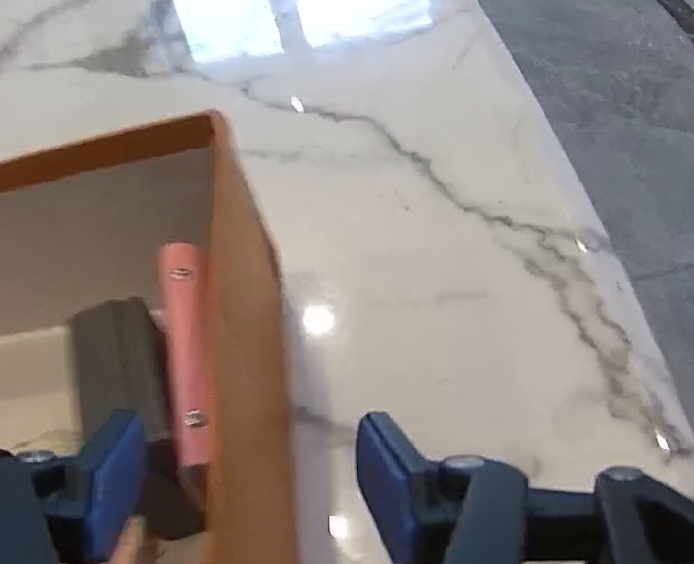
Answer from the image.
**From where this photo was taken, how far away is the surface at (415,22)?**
Estimated at 52.4 cm.

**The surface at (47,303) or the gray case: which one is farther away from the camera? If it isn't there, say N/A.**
The farther one is the surface at (47,303).

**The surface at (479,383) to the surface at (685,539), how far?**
About 24.2 cm.

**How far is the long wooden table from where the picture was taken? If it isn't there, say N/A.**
N/A

